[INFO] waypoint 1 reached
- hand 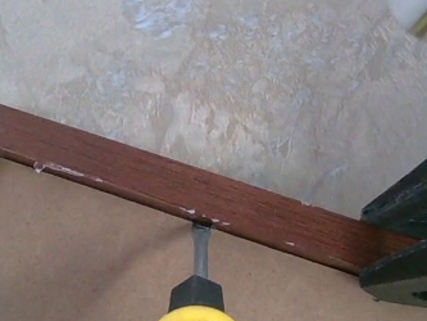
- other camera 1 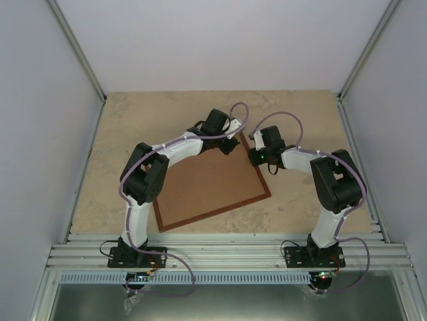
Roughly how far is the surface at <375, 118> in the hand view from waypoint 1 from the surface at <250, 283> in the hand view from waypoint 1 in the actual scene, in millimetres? 85 mm
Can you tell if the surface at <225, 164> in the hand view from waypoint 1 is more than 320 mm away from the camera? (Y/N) N
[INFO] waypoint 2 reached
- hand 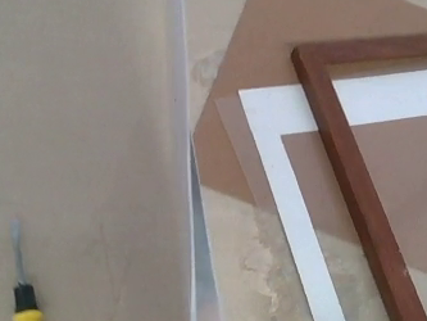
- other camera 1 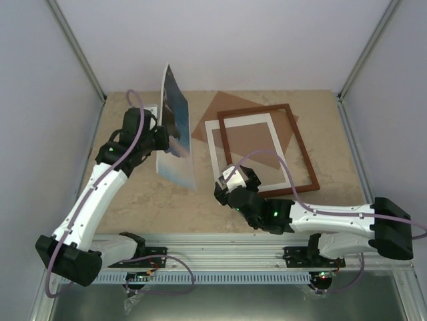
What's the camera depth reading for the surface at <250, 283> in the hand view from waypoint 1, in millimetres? 162 mm
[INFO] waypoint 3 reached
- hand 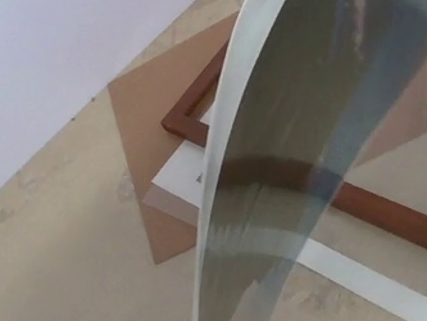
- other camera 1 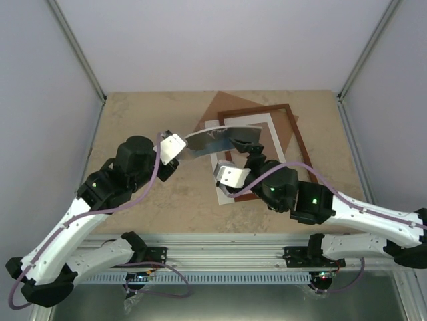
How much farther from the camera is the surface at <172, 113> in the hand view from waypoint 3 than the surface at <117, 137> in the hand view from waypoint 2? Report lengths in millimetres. 189 mm
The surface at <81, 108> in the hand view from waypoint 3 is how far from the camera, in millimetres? 687 mm
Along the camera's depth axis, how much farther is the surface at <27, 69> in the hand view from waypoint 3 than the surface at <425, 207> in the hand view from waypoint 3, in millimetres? 180 mm
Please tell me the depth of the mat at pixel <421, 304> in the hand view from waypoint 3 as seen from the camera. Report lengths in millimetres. 389 mm
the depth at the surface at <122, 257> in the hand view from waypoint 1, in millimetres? 162 mm
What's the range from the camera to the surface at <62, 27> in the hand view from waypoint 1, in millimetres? 207 mm
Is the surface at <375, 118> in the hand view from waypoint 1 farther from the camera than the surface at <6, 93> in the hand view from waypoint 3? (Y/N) N
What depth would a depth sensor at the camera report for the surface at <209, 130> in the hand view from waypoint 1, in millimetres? 194 mm
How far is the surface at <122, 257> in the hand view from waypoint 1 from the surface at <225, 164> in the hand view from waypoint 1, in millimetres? 53 mm
